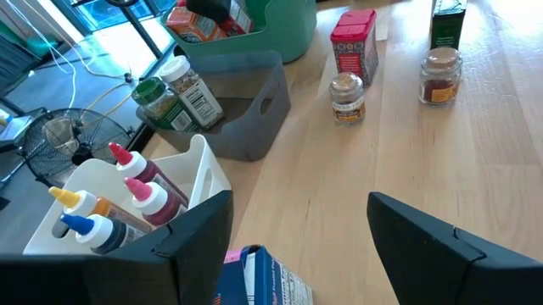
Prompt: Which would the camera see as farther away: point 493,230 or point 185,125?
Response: point 185,125

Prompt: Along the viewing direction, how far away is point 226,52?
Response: 49.2 centimetres

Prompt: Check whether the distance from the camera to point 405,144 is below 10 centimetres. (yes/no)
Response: no

